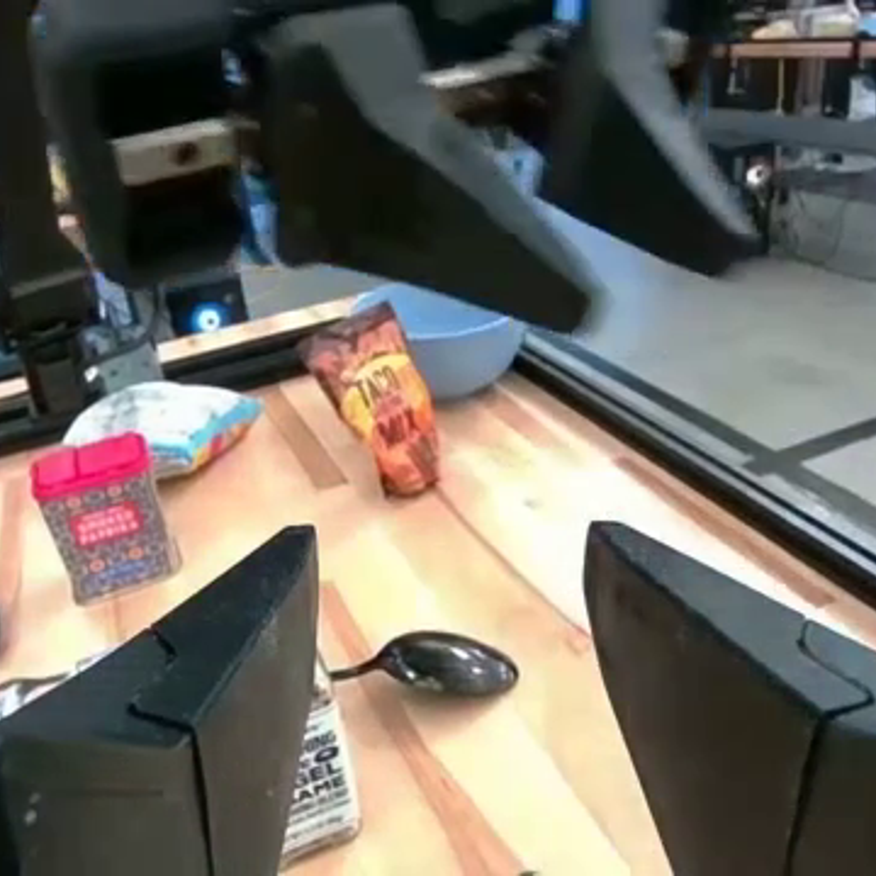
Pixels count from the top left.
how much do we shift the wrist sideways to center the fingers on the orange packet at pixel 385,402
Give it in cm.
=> 1.6 cm to the left
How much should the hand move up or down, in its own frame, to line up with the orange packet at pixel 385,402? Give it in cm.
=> 10.8 cm down
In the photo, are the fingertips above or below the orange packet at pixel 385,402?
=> Below
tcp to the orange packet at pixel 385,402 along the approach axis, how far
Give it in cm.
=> About 39.4 cm
